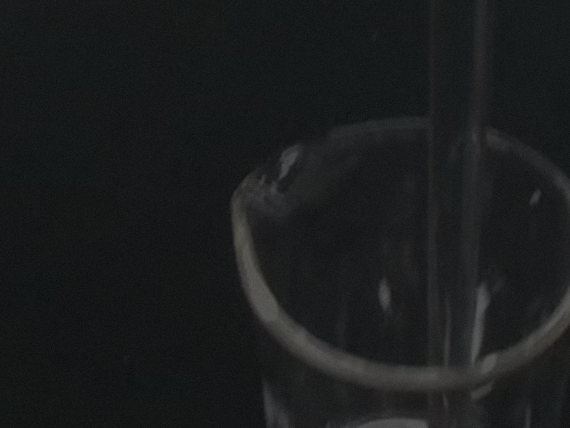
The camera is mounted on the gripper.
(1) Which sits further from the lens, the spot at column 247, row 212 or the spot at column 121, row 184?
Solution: spot at column 121, row 184
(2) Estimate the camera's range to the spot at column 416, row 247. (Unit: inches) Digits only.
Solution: 11.5
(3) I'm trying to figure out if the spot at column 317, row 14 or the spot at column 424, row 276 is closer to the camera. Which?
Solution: spot at column 424, row 276
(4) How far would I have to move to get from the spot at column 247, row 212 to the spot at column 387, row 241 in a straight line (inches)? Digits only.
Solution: 1.6
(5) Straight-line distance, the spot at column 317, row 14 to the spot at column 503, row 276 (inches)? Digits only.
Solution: 7.7
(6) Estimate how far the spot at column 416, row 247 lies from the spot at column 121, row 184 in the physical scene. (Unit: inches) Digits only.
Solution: 5.5
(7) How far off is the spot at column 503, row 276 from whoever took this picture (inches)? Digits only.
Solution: 11.2
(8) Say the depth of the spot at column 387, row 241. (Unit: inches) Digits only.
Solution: 11.5
